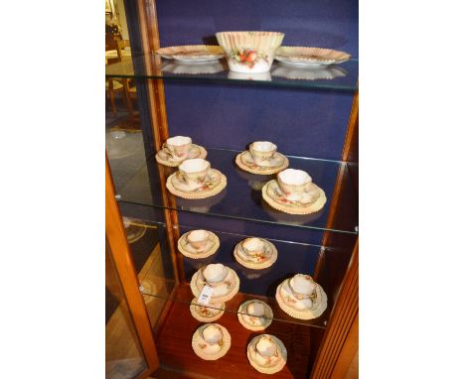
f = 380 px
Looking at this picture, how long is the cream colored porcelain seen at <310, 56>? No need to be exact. Roughly 203 millimeters
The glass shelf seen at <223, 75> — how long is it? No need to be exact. Roughly 653 millimeters
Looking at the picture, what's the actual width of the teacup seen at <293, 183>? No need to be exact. Roughly 96 millimeters
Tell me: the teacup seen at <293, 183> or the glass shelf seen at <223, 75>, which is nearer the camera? The glass shelf
